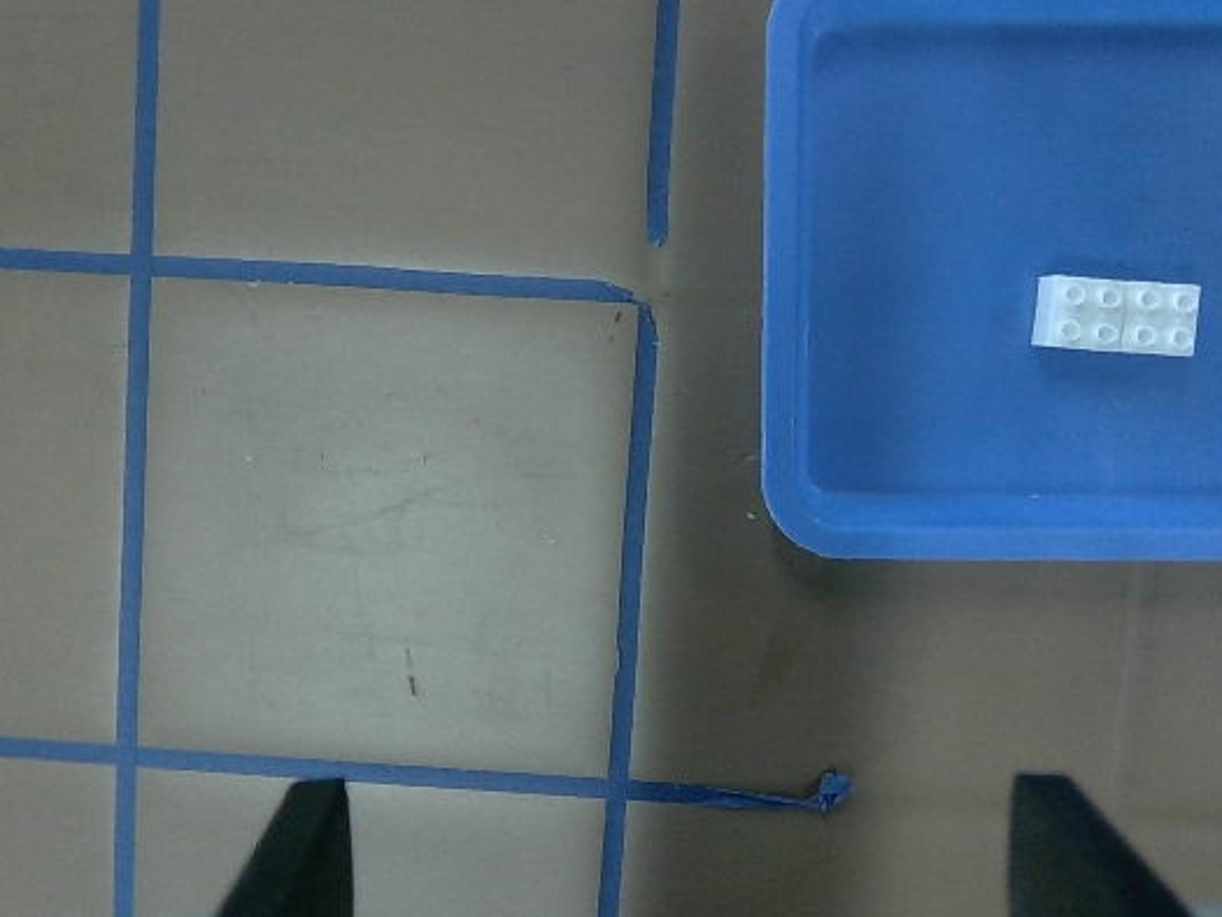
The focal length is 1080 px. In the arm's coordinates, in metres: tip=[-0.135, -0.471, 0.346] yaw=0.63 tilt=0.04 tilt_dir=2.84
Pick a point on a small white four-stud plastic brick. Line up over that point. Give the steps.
Small white four-stud plastic brick: pixel (1099, 315)
Where the gripper would land: (647, 465)
Gap right in the picture ≈ 0.202 m
Gap up in the picture ≈ 0.069 m
Picture right, in the arm's axes = (cos(yaw), sin(yaw)) = (cos(0.63), sin(0.63)) = (0.808, 0.589)
Picture up, in the arm's axes = (-sin(yaw), cos(yaw)) = (-0.589, 0.808)
Move = gap right × picture right + gap up × picture up = 0.202 × (0.808, 0.589) + 0.069 × (-0.589, 0.808) = (0.123, 0.175) m
Goal = tip + move = (-0.135, -0.471) + (0.123, 0.175) = (-0.012, -0.296) m
Distance to move = √(0.123² + 0.175²) = 0.214 m
Lined up before the move (within 0.02 m)? 0.214 ≥ 0.02, so no
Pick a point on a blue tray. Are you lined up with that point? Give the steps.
Blue tray: pixel (997, 117)
Where the gripper would land: (647, 465)
Gap right in the picture ≈ 0.161 m
Gap up in the picture ≈ 0.160 m
Picture right, in the arm's axes = (cos(yaw), sin(yaw)) = (cos(0.63), sin(0.63)) = (0.808, 0.589)
Picture up, in the arm's axes = (-sin(yaw), cos(yaw)) = (-0.589, 0.808)
Move = gap right × picture right + gap up × picture up = 0.161 × (0.808, 0.589) + 0.160 × (-0.589, 0.808) = (0.036, 0.224) m
Goal = tip + move = (-0.135, -0.471) + (0.036, 0.224) = (-0.099, -0.247) m
Distance to move = √(0.036² + 0.224²) = 0.227 m
Lined up (within 0.02 m)? 0.227 ≥ 0.02, so no
